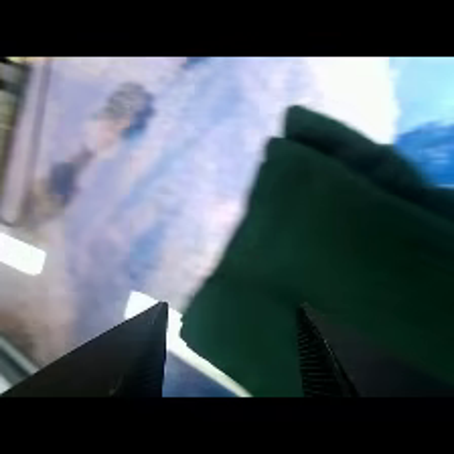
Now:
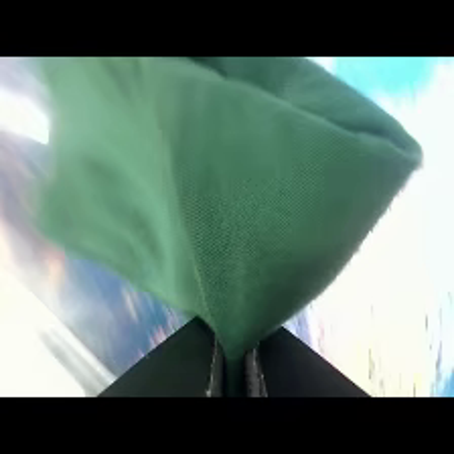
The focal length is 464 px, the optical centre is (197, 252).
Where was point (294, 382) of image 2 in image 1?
on the gripper
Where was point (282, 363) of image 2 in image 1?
on the gripper
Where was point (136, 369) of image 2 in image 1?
on the gripper
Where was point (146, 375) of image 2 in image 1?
on the gripper
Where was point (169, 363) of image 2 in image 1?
on the gripper
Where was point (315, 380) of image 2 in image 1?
on the gripper
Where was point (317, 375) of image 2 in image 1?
on the gripper
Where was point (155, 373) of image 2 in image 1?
on the gripper
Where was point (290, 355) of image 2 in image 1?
on the gripper
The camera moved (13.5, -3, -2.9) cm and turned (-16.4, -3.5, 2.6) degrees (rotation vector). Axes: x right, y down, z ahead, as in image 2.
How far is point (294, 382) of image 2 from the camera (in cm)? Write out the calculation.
Match in image 1: it moves with the camera, so can't triangulate
Depth ≈ 11.2 cm
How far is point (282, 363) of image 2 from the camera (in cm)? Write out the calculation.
Match in image 1: it moves with the camera, so can't triangulate
Depth ≈ 12.3 cm
